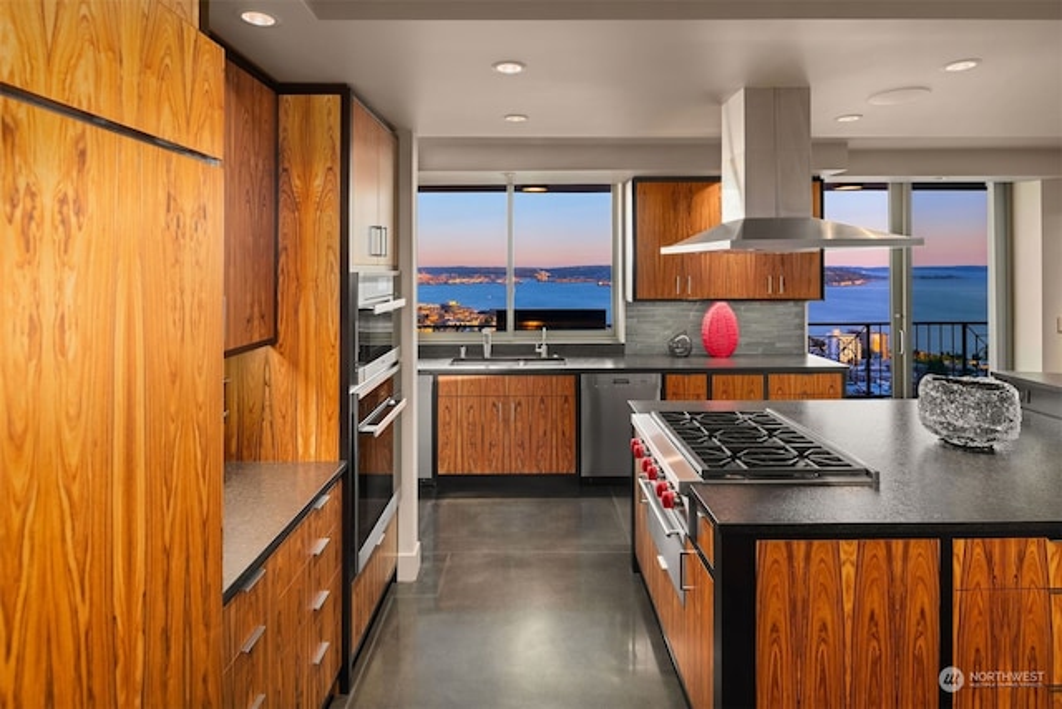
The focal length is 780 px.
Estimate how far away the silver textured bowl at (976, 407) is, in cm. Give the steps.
Edge pixels: (918, 413), (1022, 413)
True size ≈ 36.6 cm
Apparent size = 1022 - 918 = 104 px
Depth = focal length · true size / apparent size = 780 · 36.6 / 104 = 274.5 cm
